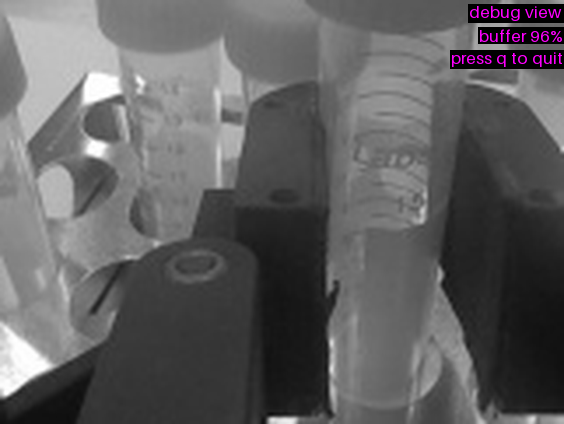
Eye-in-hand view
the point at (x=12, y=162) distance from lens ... 11.6 cm
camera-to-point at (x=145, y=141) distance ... 13.2 cm
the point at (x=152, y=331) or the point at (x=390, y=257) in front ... the point at (x=152, y=331)
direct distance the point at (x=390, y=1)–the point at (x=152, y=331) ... 3.4 cm
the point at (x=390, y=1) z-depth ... 6.2 cm
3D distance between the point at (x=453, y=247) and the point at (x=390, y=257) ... 0.9 cm
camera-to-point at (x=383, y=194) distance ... 8.2 cm
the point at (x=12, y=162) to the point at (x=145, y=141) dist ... 2.4 cm
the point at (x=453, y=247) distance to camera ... 9.2 cm
